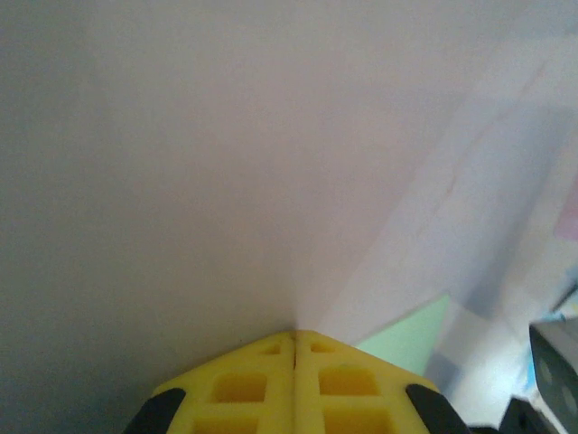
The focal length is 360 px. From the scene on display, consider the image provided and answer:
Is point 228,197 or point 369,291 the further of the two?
point 369,291

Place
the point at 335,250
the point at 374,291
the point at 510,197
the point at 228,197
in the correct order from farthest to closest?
the point at 510,197
the point at 374,291
the point at 335,250
the point at 228,197

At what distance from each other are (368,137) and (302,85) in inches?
0.95

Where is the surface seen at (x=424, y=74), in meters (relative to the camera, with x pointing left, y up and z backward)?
(-0.034, 0.035, -0.088)

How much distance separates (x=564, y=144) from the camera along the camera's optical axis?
18.6 cm

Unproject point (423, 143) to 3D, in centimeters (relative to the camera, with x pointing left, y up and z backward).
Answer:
(-3.7, 2.0, -9.9)

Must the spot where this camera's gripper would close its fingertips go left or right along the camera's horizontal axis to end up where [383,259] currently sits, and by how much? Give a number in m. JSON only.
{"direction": "right", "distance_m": 0.027}

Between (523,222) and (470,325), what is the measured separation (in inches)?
2.44

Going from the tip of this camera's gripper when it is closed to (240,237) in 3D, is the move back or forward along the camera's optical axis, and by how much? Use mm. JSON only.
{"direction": "back", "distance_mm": 24}

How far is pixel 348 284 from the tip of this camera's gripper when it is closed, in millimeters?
23

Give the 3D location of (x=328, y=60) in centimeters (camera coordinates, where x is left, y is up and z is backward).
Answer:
(-0.7, 3.0, -6.8)

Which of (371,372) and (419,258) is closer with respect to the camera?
(371,372)

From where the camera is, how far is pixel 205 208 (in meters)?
0.06

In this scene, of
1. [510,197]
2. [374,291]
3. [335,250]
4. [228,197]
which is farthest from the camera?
[510,197]

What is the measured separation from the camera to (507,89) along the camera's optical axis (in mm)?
120

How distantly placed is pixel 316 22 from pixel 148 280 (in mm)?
54

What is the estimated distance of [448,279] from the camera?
0.15 metres

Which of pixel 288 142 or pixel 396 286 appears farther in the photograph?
pixel 396 286

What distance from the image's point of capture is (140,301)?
6.0 cm

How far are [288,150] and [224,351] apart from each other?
0.04m

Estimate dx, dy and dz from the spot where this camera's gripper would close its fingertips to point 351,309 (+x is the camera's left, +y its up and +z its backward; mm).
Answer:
(-17, 7, -12)

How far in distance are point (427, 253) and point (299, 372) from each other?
0.08 m

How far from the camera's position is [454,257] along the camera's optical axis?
14.4 centimetres

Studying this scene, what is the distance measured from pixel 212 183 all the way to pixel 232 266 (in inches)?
0.72

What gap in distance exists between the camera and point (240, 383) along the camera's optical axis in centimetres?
7.2

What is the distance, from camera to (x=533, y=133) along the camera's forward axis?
0.15 meters

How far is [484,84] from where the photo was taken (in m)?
0.11
